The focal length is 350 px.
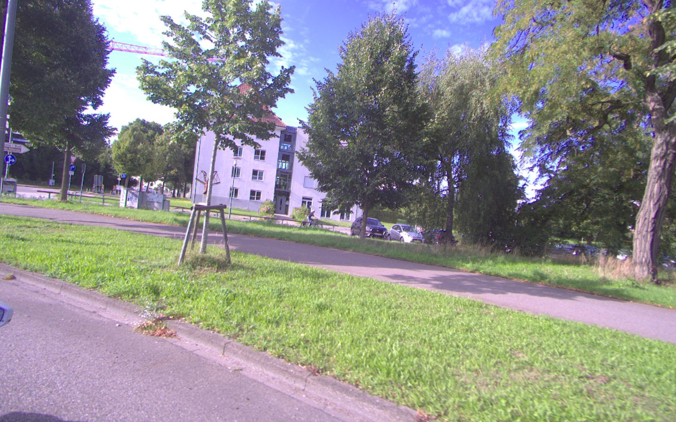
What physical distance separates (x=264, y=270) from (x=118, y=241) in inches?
168

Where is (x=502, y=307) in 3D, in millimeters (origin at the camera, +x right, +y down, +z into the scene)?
(3086, 1597, 6586)

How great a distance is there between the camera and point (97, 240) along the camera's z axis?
877 centimetres

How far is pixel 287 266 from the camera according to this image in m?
8.18

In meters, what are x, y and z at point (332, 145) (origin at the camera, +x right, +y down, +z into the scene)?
(-0.26, -2.79, 13.39)

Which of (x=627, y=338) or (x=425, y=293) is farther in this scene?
(x=425, y=293)

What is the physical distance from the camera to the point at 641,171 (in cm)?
1855

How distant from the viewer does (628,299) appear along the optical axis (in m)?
8.74

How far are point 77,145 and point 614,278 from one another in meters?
26.8

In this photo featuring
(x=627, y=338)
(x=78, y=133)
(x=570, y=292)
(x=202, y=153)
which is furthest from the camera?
(x=202, y=153)

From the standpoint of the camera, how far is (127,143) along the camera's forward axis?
53310 millimetres

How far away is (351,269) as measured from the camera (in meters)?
9.14

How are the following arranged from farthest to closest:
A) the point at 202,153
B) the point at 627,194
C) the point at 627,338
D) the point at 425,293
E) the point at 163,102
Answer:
the point at 202,153, the point at 627,194, the point at 425,293, the point at 163,102, the point at 627,338

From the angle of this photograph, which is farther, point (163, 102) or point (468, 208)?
point (468, 208)

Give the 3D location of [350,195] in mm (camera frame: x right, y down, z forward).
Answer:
(471, -1041, 14898)

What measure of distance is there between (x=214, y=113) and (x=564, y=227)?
21551 millimetres

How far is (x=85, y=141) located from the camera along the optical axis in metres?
20.7

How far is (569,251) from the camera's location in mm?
16797

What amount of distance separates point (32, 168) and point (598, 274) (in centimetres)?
7794

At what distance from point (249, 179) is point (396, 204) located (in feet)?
119

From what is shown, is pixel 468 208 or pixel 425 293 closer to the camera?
pixel 425 293

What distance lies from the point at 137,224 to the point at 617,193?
77.4ft

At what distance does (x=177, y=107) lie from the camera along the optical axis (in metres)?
6.52
